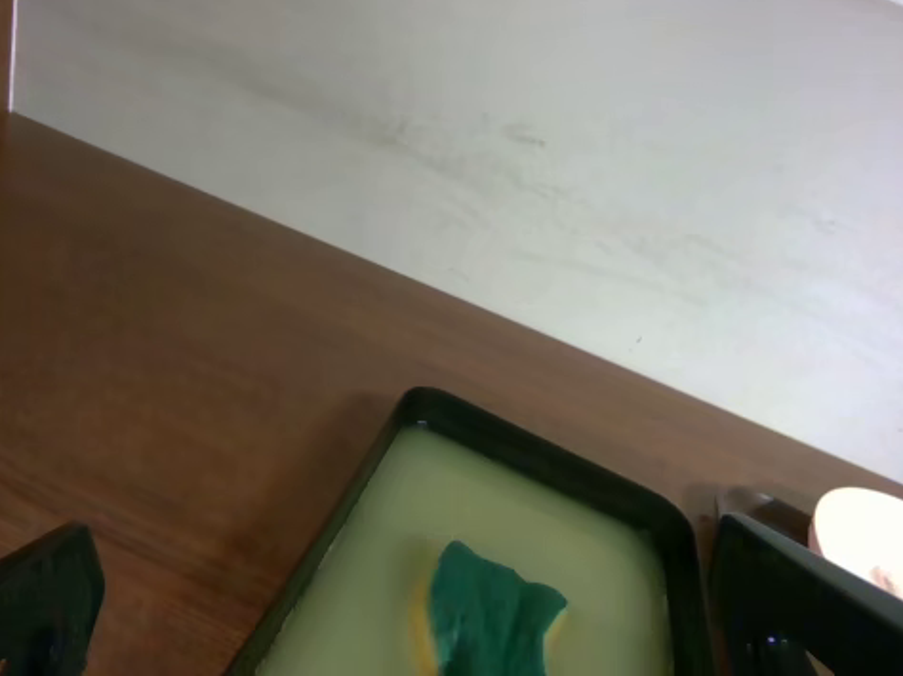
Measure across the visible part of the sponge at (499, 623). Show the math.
Physical size: about 5.5 cm
Edges: (430, 601), (543, 637)
Size in the image = sqrt((543 - 430)^2 + (637 - 601)^2) = 119 px
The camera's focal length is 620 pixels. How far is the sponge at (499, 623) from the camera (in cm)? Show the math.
Depth = focal length * physical size / size in the image = 620 * 5.5 / 119 = 28.7 cm
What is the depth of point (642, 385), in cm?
60.0
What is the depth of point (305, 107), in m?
0.60
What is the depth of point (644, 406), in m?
0.56
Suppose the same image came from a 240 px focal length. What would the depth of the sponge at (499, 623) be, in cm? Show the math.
Depth = focal length * physical size / size in the image = 240 * 5.5 / 119 = 11.1 cm
